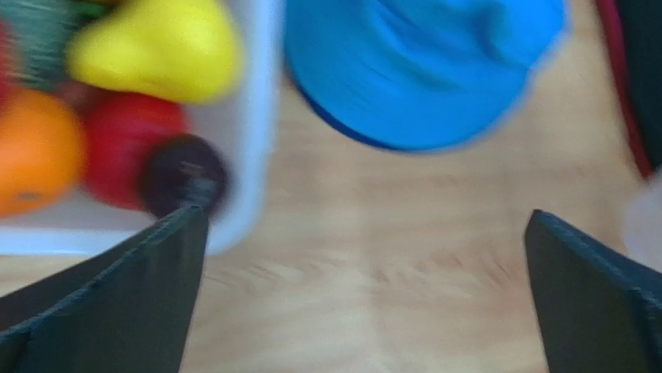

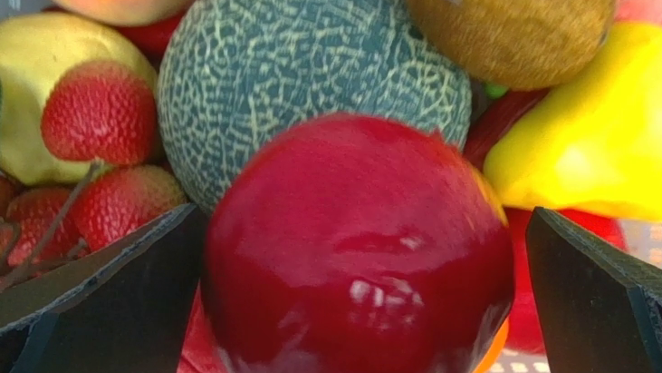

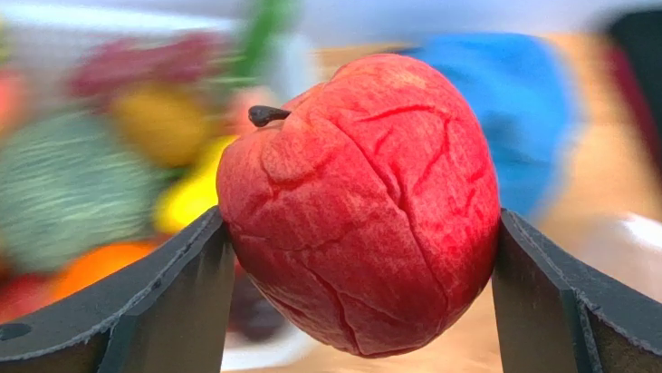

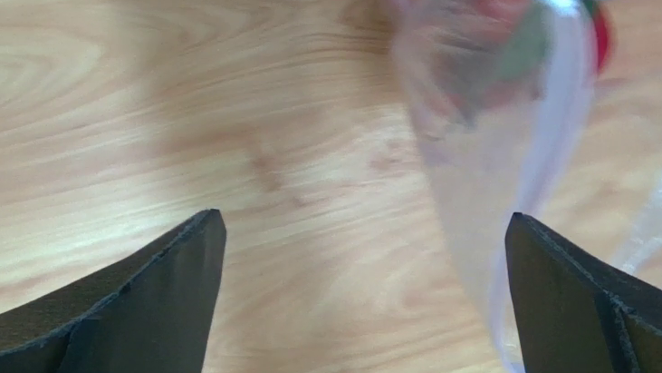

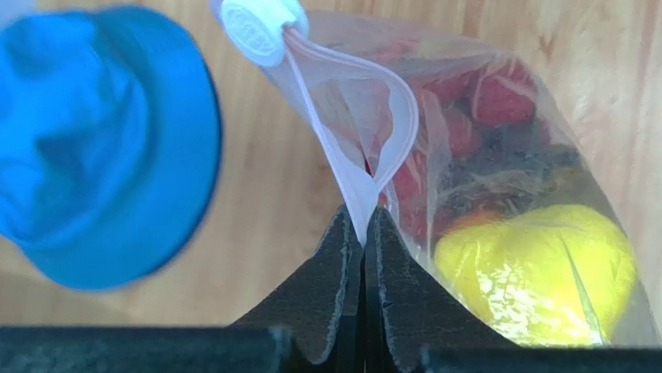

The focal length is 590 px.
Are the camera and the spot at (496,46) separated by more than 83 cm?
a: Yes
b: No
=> b: No
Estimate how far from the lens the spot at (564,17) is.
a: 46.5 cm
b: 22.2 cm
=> a: 46.5 cm
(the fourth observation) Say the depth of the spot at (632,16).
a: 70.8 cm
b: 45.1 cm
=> b: 45.1 cm
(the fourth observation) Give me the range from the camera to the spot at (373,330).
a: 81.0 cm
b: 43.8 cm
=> b: 43.8 cm
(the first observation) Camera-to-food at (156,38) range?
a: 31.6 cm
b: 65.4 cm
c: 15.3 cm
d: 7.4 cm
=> a: 31.6 cm
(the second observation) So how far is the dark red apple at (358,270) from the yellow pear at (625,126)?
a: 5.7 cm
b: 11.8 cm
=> b: 11.8 cm
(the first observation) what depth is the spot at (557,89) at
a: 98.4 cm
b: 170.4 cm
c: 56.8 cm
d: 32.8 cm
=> c: 56.8 cm
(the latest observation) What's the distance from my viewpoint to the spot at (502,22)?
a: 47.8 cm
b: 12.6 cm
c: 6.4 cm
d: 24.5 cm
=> a: 47.8 cm
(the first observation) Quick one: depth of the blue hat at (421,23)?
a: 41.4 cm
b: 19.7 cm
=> a: 41.4 cm
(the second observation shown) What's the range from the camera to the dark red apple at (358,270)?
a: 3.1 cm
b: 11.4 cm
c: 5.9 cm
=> b: 11.4 cm
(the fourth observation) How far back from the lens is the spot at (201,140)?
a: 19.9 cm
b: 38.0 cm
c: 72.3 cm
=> b: 38.0 cm
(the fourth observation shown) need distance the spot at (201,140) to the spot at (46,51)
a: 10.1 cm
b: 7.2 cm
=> a: 10.1 cm
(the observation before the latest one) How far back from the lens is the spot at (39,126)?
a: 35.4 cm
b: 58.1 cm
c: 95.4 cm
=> a: 35.4 cm
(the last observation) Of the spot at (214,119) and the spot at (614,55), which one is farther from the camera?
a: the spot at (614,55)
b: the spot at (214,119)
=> b: the spot at (214,119)
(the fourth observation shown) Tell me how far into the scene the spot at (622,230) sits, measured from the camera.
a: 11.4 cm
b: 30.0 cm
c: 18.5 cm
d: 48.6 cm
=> d: 48.6 cm
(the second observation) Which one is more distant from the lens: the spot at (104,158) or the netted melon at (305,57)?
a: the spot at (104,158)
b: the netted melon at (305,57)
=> a: the spot at (104,158)
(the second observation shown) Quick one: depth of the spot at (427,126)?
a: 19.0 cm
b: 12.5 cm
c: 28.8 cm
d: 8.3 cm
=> a: 19.0 cm
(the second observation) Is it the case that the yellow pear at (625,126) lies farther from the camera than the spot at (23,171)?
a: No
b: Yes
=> a: No
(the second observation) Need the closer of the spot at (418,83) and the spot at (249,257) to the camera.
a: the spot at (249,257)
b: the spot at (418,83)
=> a: the spot at (249,257)
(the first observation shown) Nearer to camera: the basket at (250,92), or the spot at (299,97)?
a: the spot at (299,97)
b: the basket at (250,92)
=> b: the basket at (250,92)
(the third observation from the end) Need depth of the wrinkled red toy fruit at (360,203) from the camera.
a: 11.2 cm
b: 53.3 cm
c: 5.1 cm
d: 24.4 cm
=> a: 11.2 cm
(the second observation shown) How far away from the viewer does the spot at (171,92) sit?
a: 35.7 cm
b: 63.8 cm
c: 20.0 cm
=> c: 20.0 cm
